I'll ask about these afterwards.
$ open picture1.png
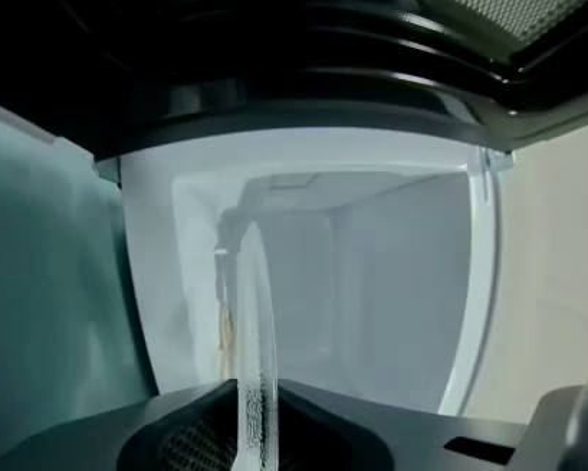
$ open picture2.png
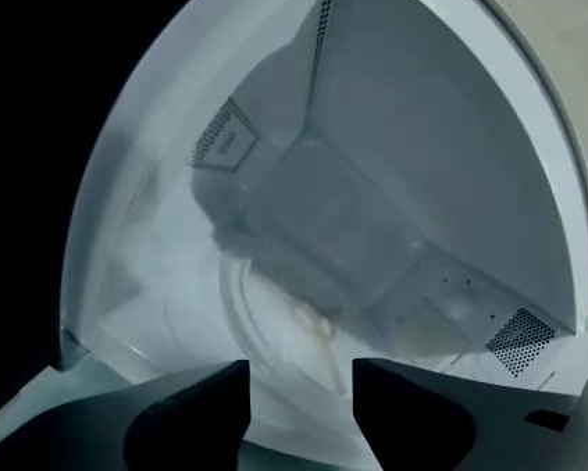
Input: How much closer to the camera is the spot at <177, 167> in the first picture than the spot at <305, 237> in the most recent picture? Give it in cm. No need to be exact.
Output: 23 cm
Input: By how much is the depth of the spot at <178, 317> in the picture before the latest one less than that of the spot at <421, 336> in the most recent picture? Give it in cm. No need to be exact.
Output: 13 cm
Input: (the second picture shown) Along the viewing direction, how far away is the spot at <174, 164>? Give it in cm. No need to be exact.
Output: 7 cm
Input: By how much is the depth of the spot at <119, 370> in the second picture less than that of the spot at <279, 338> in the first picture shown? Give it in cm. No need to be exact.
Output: 28 cm
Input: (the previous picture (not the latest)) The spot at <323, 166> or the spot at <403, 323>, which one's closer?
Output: the spot at <323, 166>
